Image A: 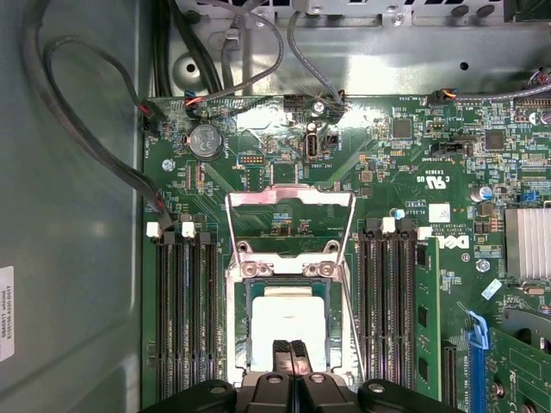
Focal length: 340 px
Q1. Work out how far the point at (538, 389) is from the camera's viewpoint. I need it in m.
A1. 0.155

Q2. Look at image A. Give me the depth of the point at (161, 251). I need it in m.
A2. 0.206

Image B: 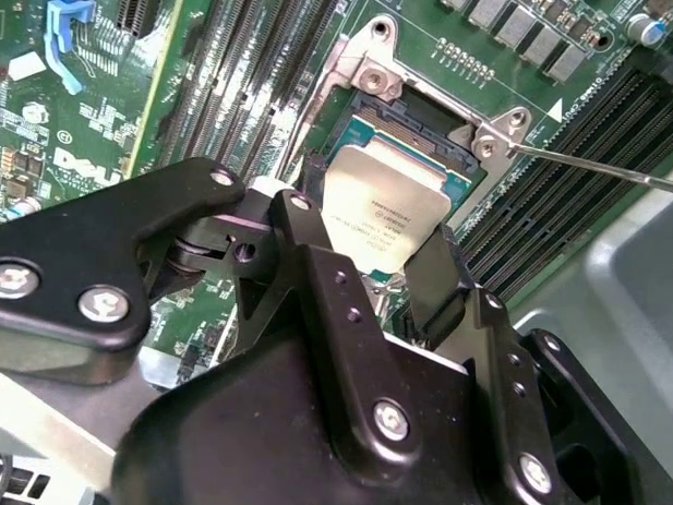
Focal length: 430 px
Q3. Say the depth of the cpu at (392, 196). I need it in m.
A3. 0.145

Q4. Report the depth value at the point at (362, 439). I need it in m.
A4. 0.059

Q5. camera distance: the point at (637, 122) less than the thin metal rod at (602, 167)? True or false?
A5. False.

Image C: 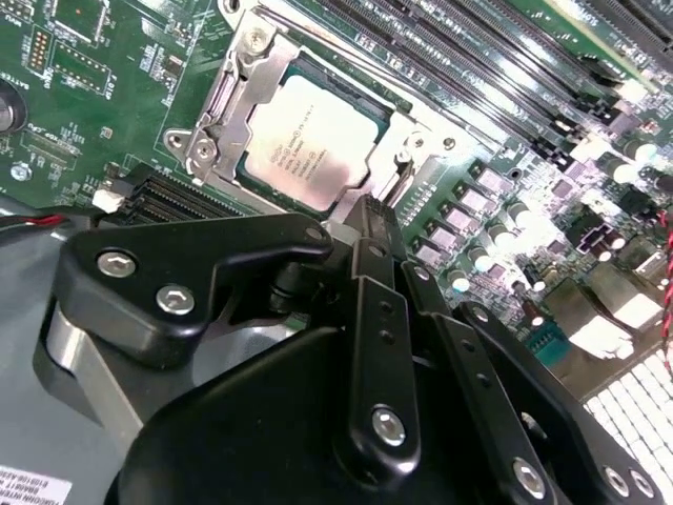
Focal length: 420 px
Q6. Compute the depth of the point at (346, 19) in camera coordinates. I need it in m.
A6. 0.142

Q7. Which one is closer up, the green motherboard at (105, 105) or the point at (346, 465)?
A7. point at (346, 465)

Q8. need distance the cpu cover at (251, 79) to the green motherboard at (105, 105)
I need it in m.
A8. 0.061

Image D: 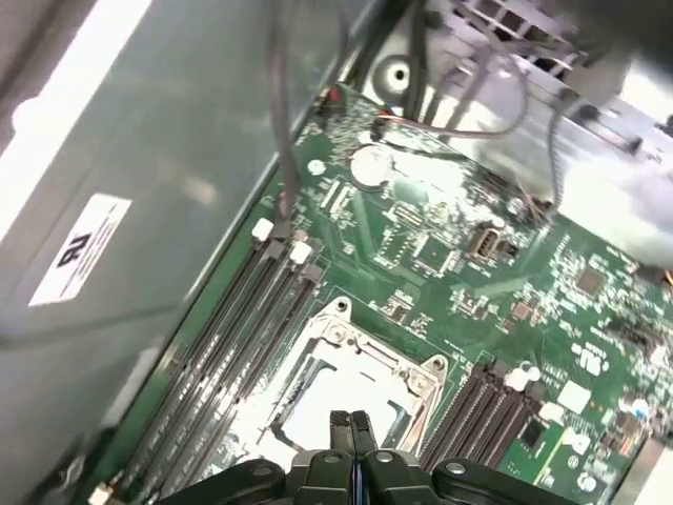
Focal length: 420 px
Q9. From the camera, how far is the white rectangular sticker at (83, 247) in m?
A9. 0.099

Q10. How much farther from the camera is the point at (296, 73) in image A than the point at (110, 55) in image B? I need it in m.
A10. 0.087

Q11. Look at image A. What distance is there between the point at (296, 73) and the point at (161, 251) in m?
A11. 0.145

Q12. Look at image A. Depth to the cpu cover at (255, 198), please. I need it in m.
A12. 0.159

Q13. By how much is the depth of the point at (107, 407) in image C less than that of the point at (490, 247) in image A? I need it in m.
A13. 0.140

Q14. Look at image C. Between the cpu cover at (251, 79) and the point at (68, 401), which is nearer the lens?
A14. point at (68, 401)

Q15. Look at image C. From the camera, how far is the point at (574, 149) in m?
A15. 0.152

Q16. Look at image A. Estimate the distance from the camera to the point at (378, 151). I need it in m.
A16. 0.211

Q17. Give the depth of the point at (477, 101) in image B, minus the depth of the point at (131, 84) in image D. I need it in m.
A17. 0.061

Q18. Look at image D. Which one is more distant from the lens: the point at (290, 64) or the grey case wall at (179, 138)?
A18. point at (290, 64)

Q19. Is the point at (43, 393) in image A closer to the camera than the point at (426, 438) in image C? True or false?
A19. False.

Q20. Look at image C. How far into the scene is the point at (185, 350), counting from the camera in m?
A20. 0.072

